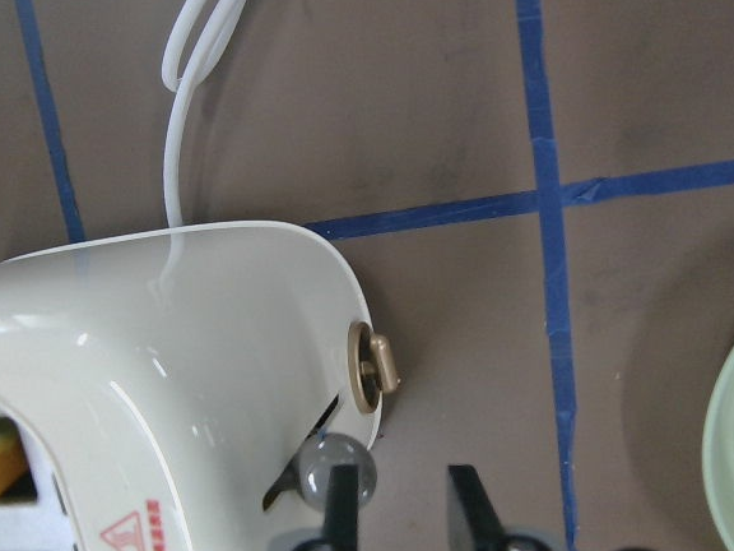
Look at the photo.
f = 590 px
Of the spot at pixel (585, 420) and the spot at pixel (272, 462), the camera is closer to the spot at pixel (272, 462).
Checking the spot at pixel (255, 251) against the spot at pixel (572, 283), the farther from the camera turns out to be the spot at pixel (572, 283).
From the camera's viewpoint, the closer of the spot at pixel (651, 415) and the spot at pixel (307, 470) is the spot at pixel (307, 470).
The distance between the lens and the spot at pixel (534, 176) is twenty-six centimetres.
